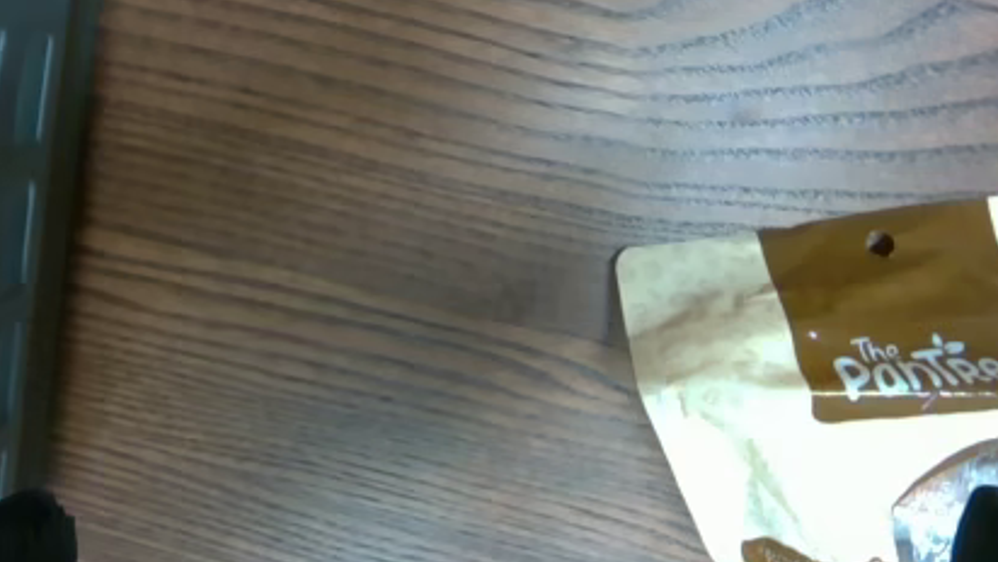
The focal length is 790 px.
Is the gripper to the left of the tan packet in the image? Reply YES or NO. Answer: YES
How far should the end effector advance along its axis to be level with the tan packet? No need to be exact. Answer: 11 centimetres
